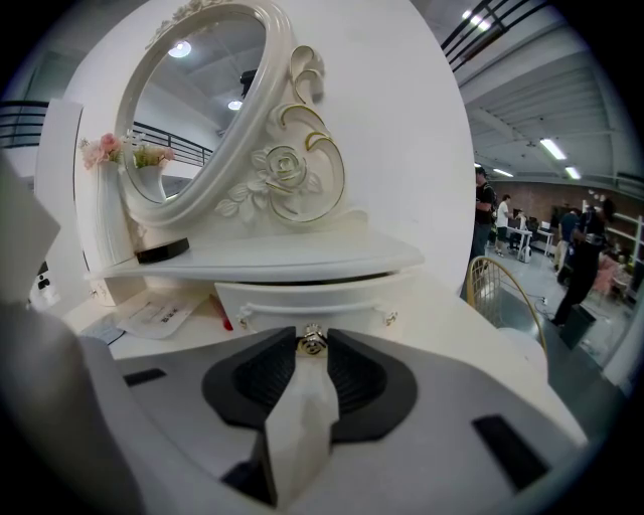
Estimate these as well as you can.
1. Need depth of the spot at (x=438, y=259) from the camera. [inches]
10.2
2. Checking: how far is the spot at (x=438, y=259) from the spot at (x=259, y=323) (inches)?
13.0
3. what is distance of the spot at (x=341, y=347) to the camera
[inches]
3.3
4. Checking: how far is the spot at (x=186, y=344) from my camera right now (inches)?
5.2
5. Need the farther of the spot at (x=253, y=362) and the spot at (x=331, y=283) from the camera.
spot at (x=331, y=283)
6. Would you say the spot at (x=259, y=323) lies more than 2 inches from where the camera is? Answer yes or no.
Yes
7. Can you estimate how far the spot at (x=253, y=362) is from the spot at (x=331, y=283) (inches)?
2.9
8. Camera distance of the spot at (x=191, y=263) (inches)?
5.3
